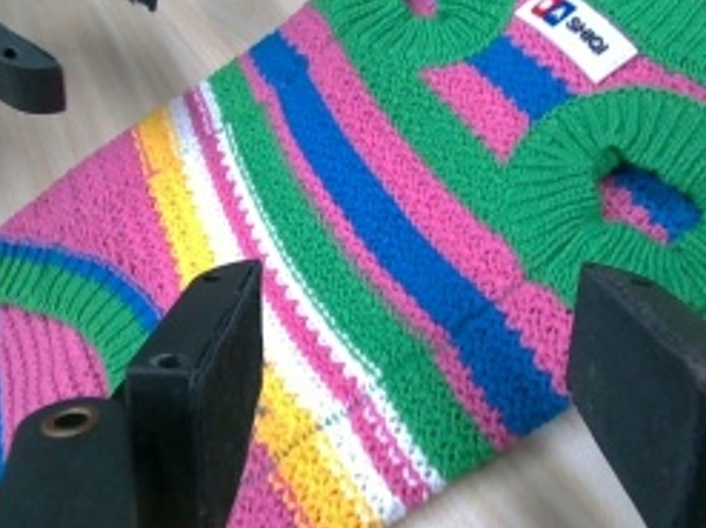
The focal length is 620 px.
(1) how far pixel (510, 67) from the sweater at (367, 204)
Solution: Roughly 58 millimeters in a straight line.
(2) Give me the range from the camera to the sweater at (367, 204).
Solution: Looks like 177 millimeters.
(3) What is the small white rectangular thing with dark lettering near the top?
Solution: It is a label sewn onto the knitted garment.
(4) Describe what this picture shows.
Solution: A colourful striped knitted garment lies on a pale wood-look surface, with black gripper parts in the foreground.
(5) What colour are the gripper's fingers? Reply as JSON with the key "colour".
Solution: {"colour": "black"}
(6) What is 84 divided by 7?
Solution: It is 12.
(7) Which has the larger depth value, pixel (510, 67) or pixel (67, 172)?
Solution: Pixel (67, 172) is the farther one.
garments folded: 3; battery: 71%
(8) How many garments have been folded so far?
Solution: 3 garments have been folded so far.
